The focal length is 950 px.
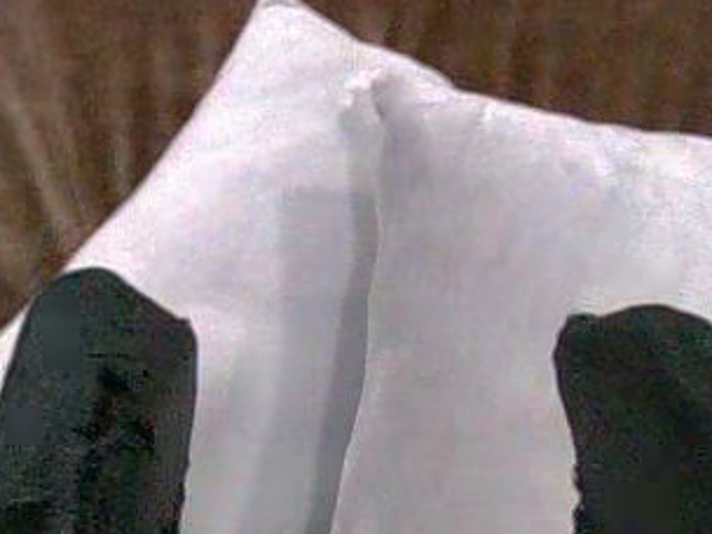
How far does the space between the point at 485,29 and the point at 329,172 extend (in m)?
0.157

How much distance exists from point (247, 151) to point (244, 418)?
0.137 metres

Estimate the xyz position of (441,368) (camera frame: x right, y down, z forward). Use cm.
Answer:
(3.3, 4.0, 37.3)

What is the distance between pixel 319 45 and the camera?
0.509m

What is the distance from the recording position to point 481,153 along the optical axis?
388 mm

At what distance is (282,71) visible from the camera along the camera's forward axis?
503 millimetres

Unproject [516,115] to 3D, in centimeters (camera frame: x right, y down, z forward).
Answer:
(6.6, -6.2, 39.7)

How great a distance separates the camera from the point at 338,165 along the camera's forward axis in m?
0.462

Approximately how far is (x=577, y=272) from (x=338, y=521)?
5.44 inches

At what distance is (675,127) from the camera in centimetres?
51.7

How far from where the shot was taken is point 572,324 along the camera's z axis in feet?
0.331

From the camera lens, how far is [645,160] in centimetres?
37.2

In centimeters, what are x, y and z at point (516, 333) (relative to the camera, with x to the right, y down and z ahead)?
(6.0, 2.5, 36.0)

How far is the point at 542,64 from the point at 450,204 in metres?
0.190

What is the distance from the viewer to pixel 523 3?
545 mm

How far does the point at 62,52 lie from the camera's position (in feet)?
1.929
